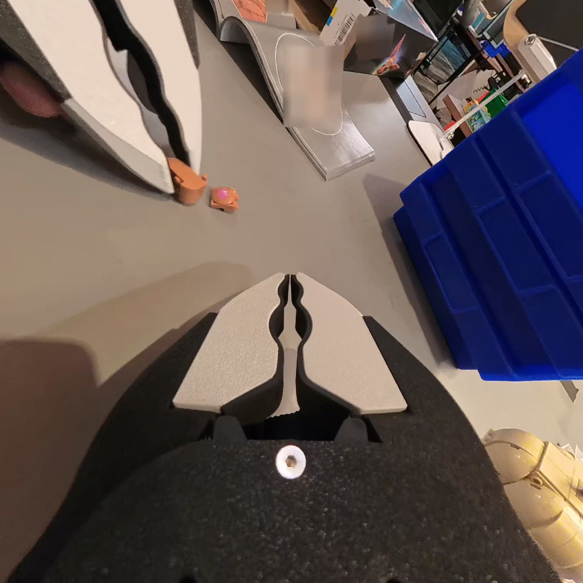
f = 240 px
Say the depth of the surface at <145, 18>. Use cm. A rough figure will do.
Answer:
Approximately 11 centimetres.
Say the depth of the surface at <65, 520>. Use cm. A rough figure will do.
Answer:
Approximately 4 centimetres.
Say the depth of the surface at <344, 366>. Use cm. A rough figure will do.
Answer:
Approximately 8 centimetres.
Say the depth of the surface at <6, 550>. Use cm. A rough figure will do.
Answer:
Approximately 8 centimetres.
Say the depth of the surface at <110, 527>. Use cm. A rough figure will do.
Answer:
Approximately 4 centimetres.
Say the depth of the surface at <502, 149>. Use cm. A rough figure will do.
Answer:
Approximately 19 centimetres.
